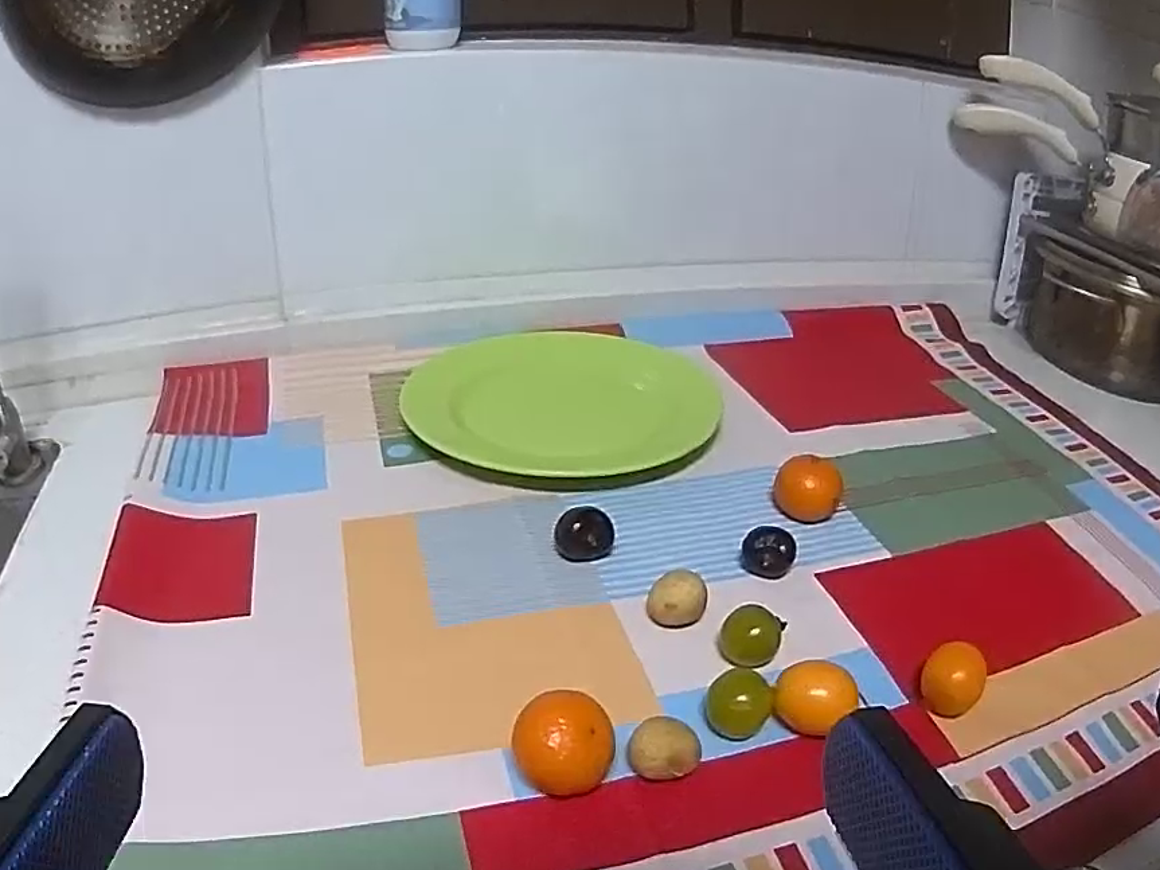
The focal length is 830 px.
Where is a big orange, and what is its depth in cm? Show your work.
Position in the image: (562, 732)
Endpoints: (511, 743), (614, 743)
Apparent size = 614 - 511 = 103 px
Physical size ≈ 3.8 cm
Depth = focal length * physical size / apparent size = 830 * 3.8 / 103 = 30.6 cm
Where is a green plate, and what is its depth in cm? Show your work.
Position in the image: (555, 405)
Endpoints: (399, 405), (721, 405)
Apparent size = 721 - 399 = 322 px
Physical size ≈ 21.7 cm
Depth = focal length * physical size / apparent size = 830 * 21.7 / 322 = 55.9 cm
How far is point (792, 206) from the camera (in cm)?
67.3
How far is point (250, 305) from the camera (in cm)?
63.4
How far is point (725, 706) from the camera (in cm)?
31.3
